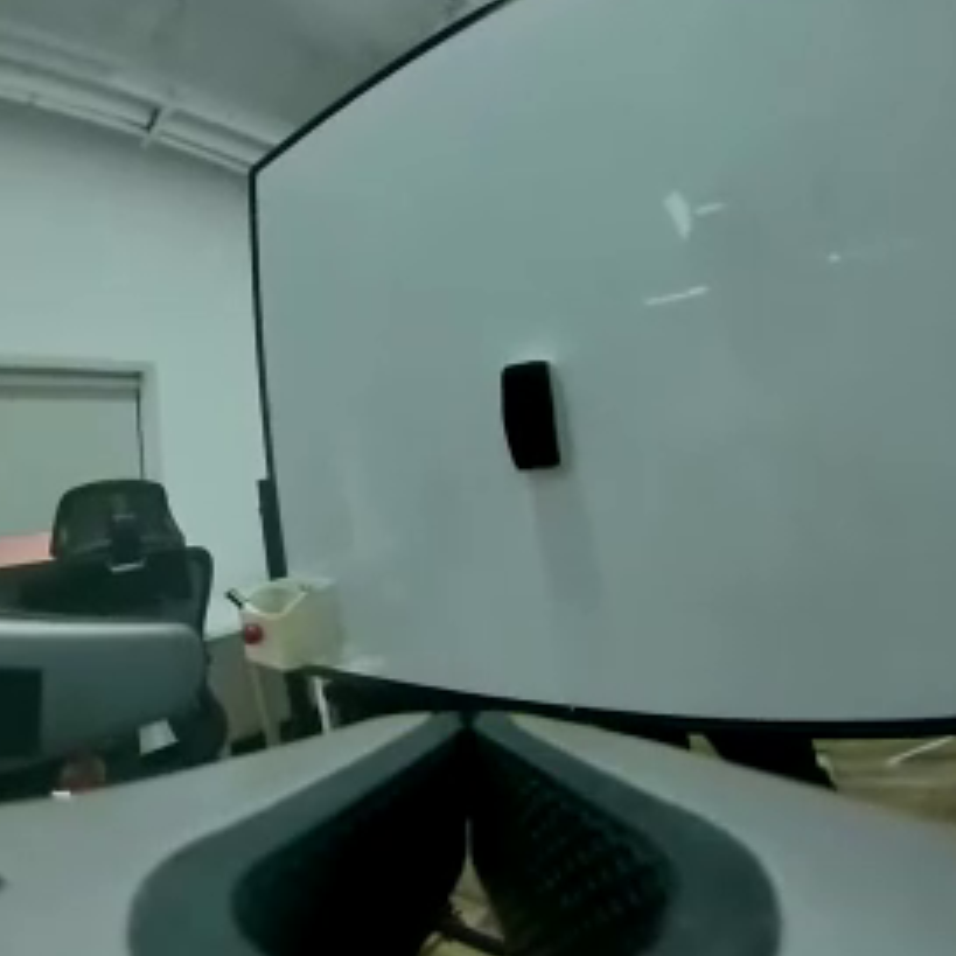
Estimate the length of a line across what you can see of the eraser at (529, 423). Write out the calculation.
Physical size ≈ 11.1 cm
Endpoints: (523, 361), (535, 469)
Size in the image = √((535 - 523)² + (469 - 361)²) = 109 px
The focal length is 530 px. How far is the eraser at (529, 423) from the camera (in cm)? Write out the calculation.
Depth = focal length × physical size / size in the image = 530 × 11.1 / 109 = 54.0 cm
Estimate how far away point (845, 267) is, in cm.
38.0
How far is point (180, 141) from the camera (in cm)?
207.5
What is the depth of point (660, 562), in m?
0.482
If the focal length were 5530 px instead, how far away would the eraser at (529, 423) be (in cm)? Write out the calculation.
Depth = focal length × physical size / size in the image = 5530 × 11.1 / 109 = 563.1 cm
